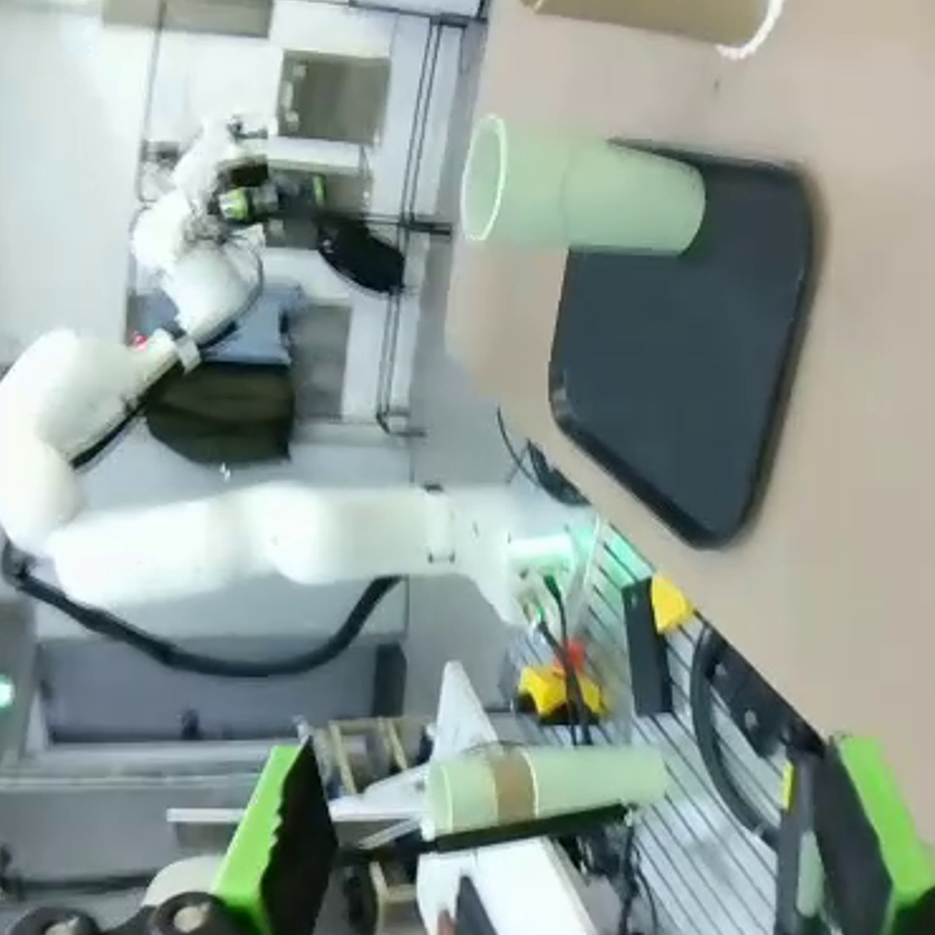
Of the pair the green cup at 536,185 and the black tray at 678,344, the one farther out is the black tray.
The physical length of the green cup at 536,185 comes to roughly 7 in.
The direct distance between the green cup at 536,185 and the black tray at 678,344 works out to 7 in.
